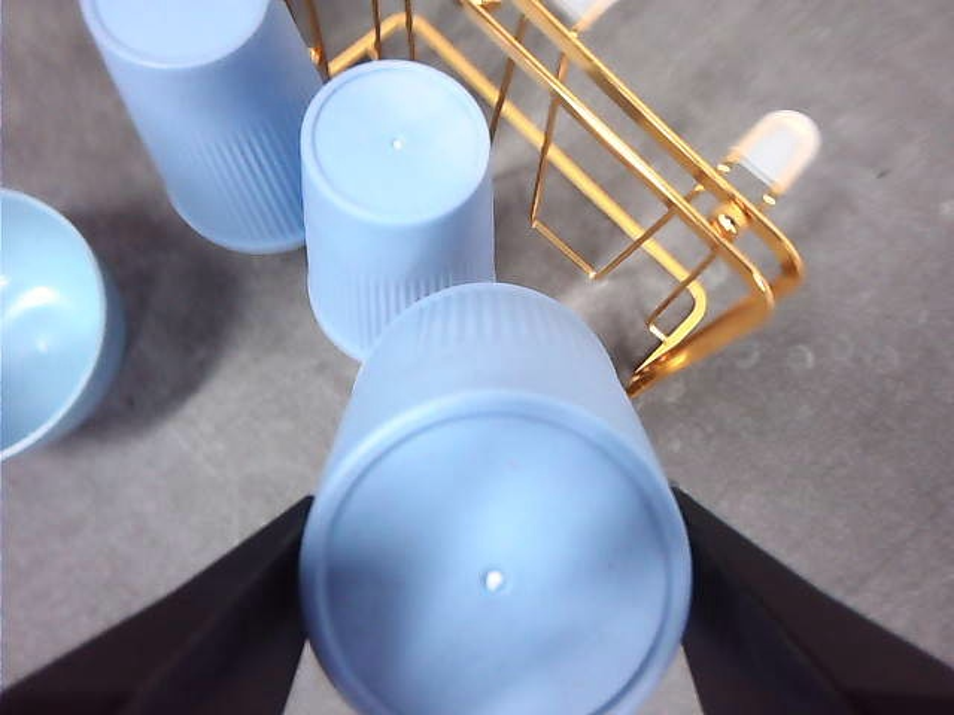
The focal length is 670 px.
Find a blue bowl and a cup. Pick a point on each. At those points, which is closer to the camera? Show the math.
Blue bowl: at (64, 326), depth: about 32.2 cm
Cup: at (216, 81), depth: about 20.6 cm
Comparison: 20.6 < 32.2
Answer: cup
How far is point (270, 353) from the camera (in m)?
0.33
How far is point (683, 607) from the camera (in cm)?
9.5
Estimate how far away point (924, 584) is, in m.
0.32
